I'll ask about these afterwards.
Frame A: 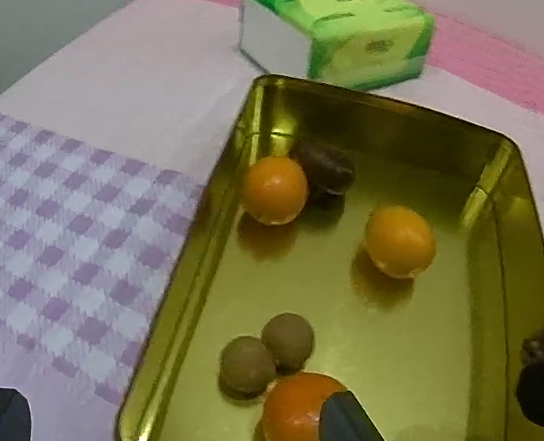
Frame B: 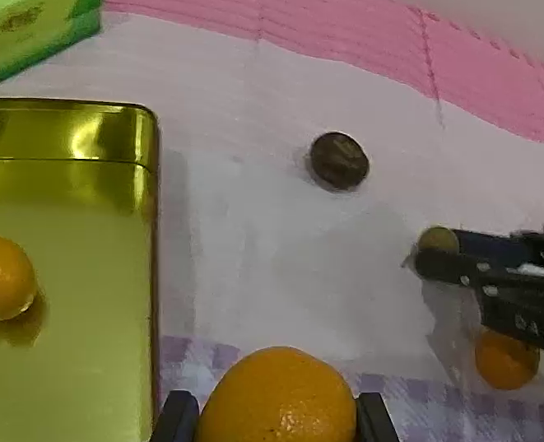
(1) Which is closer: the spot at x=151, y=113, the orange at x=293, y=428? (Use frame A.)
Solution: orange at x=293, y=428
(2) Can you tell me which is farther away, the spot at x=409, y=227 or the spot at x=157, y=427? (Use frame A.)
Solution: spot at x=409, y=227
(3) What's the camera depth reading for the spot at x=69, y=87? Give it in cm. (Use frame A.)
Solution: 35.0
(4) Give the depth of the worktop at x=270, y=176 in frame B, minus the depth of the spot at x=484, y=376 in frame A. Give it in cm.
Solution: 7.6
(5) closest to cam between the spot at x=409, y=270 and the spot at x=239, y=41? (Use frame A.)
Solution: spot at x=409, y=270
